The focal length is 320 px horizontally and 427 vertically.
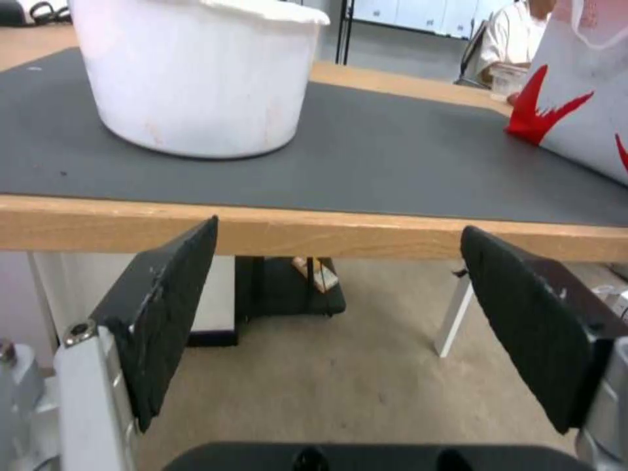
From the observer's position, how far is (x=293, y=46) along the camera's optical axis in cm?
26.2

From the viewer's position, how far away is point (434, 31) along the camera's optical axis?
2.813 meters

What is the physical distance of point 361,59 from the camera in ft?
9.734

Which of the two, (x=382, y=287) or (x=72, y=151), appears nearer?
(x=72, y=151)

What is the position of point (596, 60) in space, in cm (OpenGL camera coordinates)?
(34.8, 16.3, -38.5)

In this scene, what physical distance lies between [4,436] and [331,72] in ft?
2.421

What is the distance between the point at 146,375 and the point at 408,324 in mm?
1378

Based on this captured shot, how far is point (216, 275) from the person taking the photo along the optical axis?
104.7 centimetres

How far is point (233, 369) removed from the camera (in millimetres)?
1073

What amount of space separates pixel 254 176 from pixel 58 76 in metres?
0.290

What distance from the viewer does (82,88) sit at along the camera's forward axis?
35.5cm

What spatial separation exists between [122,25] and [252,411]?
0.930 metres

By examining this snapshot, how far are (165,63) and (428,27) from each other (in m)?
3.085

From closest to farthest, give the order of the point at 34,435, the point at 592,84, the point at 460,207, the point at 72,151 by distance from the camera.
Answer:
the point at 34,435 → the point at 72,151 → the point at 460,207 → the point at 592,84

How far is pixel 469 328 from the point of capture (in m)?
1.410

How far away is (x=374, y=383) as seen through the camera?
3.686ft

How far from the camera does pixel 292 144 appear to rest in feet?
1.100

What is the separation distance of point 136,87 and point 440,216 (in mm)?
263

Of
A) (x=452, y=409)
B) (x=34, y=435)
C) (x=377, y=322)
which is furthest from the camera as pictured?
(x=377, y=322)

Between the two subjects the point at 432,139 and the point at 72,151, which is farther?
the point at 432,139

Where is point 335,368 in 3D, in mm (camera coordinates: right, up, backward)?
(80, -358, -1143)

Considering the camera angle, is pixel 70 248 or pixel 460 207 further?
pixel 460 207

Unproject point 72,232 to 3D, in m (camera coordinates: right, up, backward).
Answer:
(-0.166, 0.002, -0.214)
